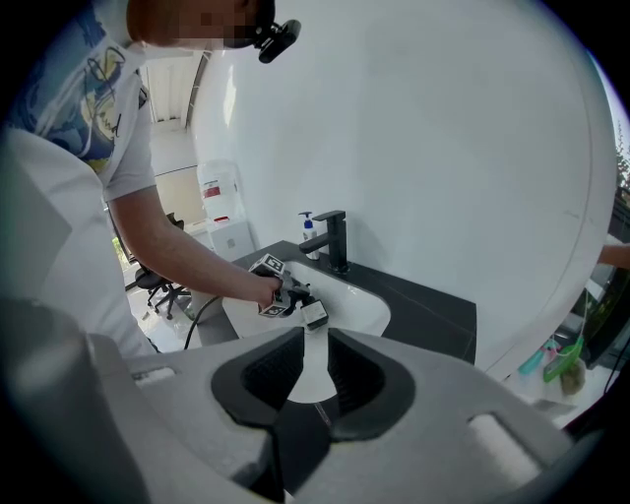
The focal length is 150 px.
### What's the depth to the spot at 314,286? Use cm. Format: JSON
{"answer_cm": 49.4}

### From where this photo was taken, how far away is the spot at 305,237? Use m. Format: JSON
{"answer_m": 0.523}

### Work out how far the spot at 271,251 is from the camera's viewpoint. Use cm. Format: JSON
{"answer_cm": 65.2}

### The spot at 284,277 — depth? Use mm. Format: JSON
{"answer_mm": 400}

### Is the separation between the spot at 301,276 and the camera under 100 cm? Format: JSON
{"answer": true}

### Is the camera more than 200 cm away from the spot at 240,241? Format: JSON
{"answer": false}

